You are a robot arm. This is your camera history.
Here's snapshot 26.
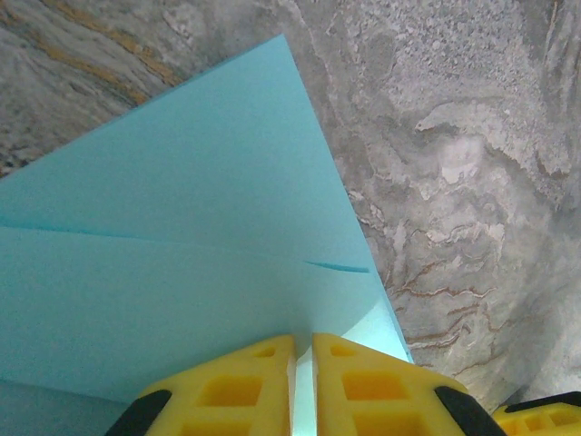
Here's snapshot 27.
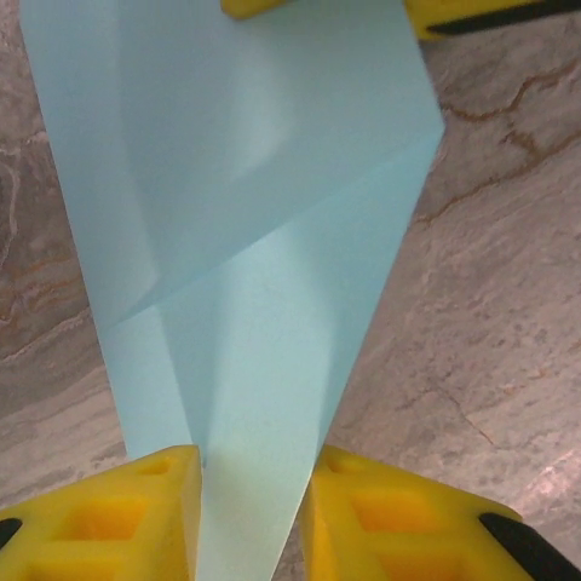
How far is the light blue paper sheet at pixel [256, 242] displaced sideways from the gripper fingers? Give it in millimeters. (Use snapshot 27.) Right: 2 mm
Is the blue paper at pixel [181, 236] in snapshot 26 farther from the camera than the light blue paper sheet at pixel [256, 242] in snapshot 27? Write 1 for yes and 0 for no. 0
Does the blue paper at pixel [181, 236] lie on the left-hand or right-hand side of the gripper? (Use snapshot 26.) Left
